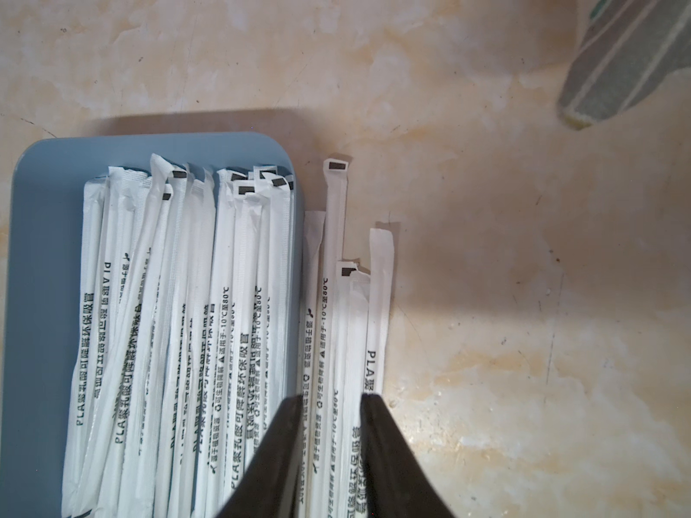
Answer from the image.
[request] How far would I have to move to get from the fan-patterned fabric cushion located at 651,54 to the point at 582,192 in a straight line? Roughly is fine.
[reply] 8 centimetres
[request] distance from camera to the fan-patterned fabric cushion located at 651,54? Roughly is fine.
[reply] 17 centimetres
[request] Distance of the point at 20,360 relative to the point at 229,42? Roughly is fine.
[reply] 25 centimetres
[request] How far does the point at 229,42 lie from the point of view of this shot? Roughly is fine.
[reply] 20 centimetres
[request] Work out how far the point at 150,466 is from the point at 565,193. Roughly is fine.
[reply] 30 centimetres
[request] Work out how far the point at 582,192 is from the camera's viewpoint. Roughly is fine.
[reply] 17 centimetres
